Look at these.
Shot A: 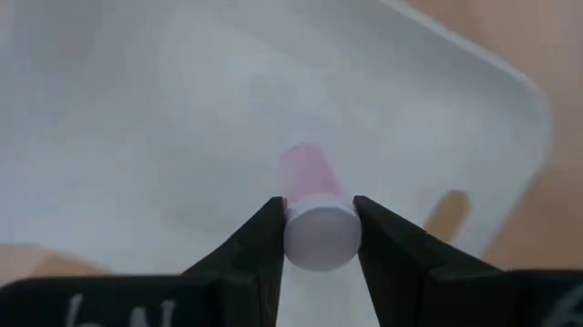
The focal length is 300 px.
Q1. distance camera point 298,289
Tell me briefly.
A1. Estimated at 187 mm.

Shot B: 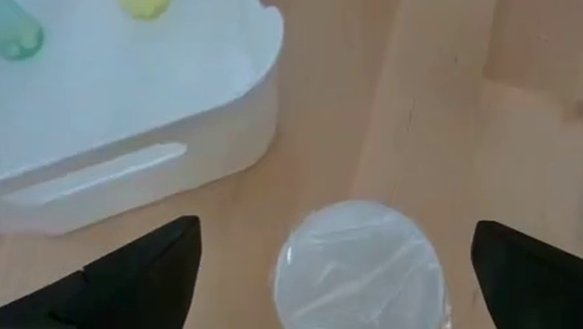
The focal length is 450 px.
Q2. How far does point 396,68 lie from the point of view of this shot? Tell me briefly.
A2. 208 mm, roughly.

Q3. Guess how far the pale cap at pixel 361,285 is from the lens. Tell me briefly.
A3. 118 mm, roughly.

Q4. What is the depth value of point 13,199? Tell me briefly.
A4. The camera is 129 mm from point 13,199.

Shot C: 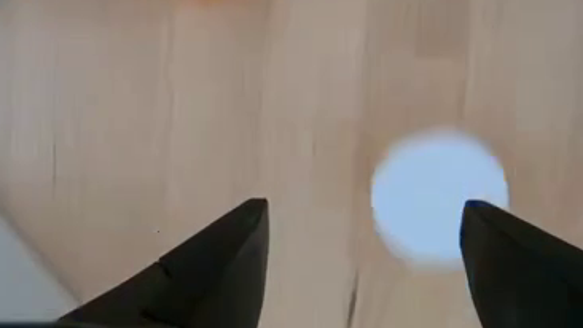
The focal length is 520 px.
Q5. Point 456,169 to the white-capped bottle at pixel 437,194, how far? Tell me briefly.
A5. About 11 mm.

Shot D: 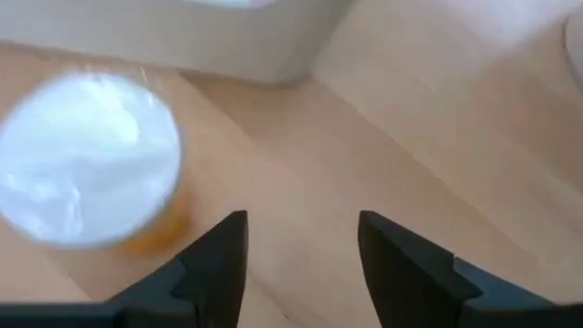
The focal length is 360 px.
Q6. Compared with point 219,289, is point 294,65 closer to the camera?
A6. no

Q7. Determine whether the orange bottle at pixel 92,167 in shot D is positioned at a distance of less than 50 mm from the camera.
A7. no

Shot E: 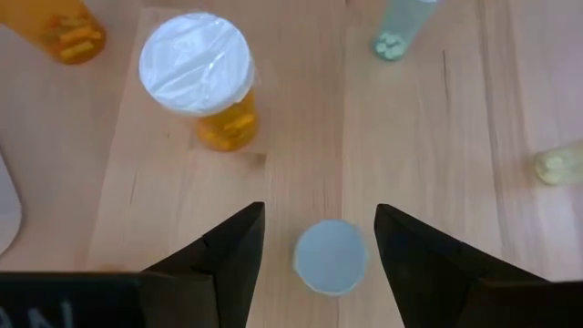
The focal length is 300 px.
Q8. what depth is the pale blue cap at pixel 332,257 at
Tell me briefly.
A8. It's roughly 108 mm from the lens.

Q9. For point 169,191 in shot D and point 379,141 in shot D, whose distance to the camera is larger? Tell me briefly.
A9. Point 379,141 in shot D is more distant.

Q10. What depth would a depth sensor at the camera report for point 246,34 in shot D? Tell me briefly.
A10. The camera is 137 mm from point 246,34 in shot D.

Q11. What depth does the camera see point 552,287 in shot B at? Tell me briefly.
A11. It's about 76 mm away.

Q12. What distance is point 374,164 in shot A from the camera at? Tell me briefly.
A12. Roughly 175 mm from the viewpoint.

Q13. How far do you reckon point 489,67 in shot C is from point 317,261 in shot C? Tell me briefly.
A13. Straight line: 121 mm.

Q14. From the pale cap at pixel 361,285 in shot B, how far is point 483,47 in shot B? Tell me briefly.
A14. Roughly 145 mm in a straight line.

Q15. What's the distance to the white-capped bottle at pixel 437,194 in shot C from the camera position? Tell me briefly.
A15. The depth is 171 mm.

